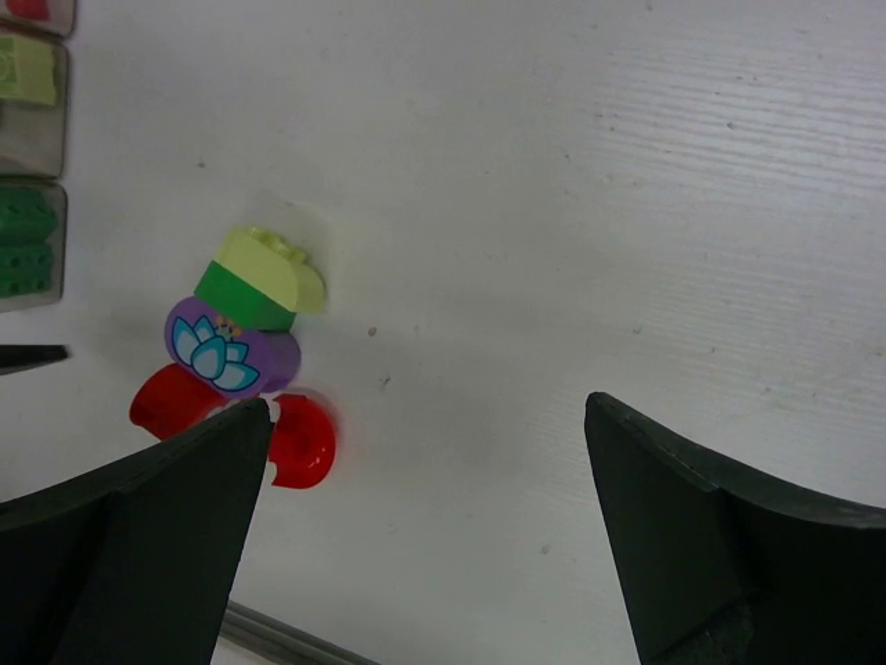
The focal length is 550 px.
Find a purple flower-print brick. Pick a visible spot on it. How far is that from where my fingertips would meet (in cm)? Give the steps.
Where the fingertips would meet: at (426, 407), depth ~ 14.9 cm
Purple flower-print brick: at (241, 360), depth ~ 26.9 cm
Forward = object depth - fingertip depth = 26.9 - 14.9 = 12.0 cm
Right of the fingertips ~ -9.5 cm
Down from the fingertips ~ -0.7 cm
Total distance = sqrt(forward**2 + right**2 + down**2) = sqrt(12.0**2 + (-9.5)**2 + (-0.7)**2) = 15.3 cm
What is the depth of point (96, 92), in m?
0.301
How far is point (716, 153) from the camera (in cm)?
22.0
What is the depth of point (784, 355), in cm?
22.9
